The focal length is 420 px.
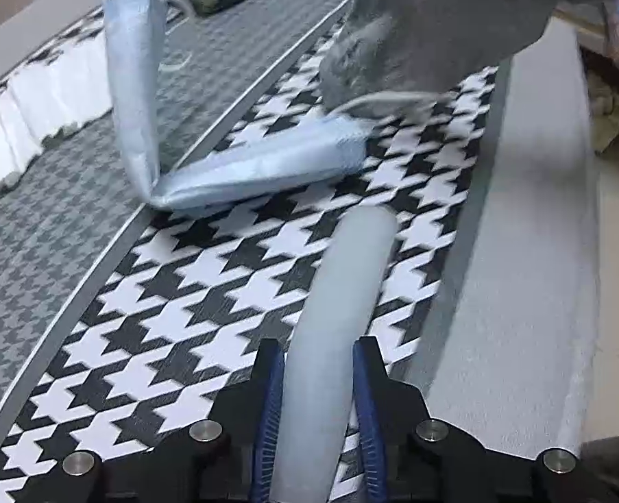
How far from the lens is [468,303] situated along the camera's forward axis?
13.5 cm

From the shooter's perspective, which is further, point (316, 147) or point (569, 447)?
point (316, 147)

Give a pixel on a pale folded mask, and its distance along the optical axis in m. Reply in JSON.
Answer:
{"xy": [341, 313], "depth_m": 0.127}

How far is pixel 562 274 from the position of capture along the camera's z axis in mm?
140

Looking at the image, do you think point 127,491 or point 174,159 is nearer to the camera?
point 127,491

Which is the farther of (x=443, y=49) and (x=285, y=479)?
(x=443, y=49)

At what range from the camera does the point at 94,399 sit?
4.66 inches

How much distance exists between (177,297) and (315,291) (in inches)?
1.88

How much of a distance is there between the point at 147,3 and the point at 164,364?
12.7 centimetres

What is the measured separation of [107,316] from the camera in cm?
13.6

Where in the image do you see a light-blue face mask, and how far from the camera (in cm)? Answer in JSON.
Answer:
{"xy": [210, 180], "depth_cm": 14.1}

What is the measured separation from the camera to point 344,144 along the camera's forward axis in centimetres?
15.6

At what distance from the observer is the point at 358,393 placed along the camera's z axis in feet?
0.343

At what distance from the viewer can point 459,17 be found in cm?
13.0

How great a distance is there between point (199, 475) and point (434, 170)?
14.6 centimetres

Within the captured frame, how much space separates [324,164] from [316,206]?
1.6 cm

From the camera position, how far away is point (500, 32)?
0.132m

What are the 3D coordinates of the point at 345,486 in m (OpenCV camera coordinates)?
(0.010, 0.065, 0.104)

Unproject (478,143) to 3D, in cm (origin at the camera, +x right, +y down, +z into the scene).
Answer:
(7.8, -5.0, 18.1)
